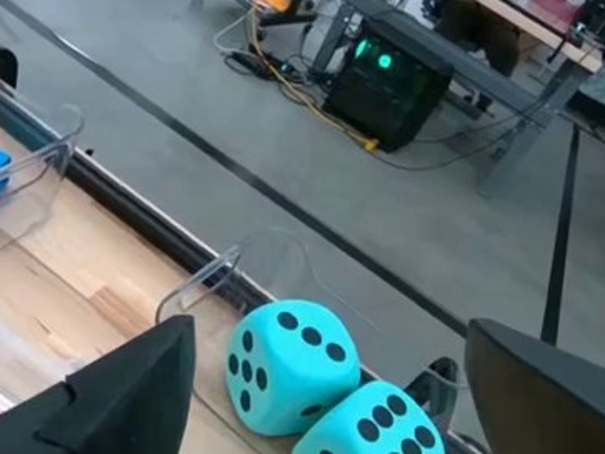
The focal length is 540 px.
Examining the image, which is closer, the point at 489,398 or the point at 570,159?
the point at 489,398

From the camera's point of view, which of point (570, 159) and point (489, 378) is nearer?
point (489, 378)

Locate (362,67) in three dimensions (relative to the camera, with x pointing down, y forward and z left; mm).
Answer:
(-827, 2867, -308)

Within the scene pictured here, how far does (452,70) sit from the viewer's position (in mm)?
2797

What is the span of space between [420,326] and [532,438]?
2.006 m

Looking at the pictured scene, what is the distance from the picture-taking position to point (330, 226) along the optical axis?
88.15 inches

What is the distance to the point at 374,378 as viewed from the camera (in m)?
0.501

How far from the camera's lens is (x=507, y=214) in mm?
3035

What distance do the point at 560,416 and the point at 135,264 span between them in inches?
18.34

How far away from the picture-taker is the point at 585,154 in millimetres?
4498

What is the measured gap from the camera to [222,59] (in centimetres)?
296.0

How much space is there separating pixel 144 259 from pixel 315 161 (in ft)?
6.947

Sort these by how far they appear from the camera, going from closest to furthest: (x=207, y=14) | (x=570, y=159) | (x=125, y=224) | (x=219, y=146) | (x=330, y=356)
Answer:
1. (x=330, y=356)
2. (x=125, y=224)
3. (x=219, y=146)
4. (x=207, y=14)
5. (x=570, y=159)

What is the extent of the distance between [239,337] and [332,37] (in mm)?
2964

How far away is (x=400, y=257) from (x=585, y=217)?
1.836 meters

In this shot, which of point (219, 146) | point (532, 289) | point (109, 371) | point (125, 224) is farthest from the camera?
point (532, 289)

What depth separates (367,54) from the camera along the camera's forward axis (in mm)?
2837

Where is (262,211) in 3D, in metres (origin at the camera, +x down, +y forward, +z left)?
(-0.061, 2.124, 0.159)

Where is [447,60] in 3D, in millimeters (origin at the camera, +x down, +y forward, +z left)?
(-833, 2787, -726)

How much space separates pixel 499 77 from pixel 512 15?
29.8 cm

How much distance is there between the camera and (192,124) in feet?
7.782

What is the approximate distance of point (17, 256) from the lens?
17.75 inches

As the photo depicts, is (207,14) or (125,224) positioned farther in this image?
(207,14)
